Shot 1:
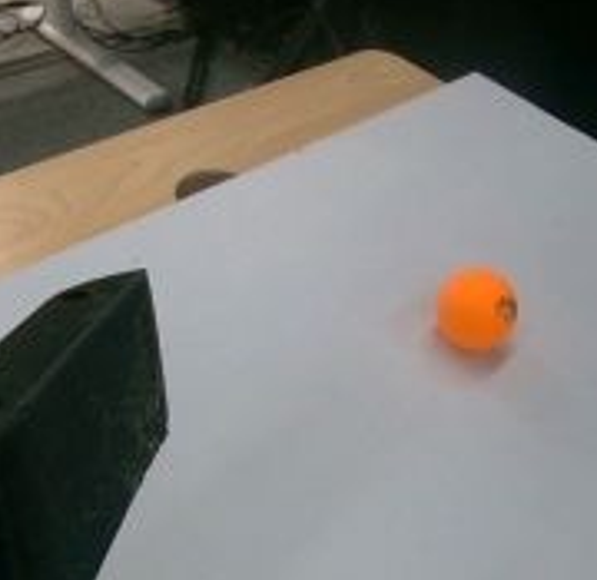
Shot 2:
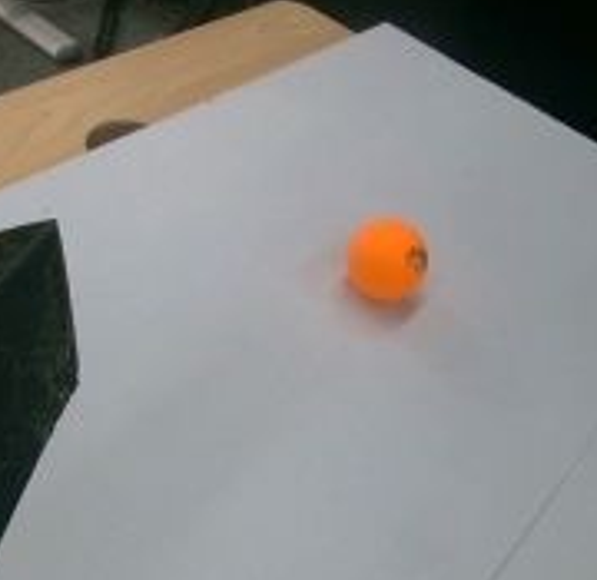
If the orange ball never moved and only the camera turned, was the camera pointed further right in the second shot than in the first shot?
yes
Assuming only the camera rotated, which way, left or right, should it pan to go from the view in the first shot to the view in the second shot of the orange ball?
right
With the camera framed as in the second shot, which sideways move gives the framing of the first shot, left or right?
left
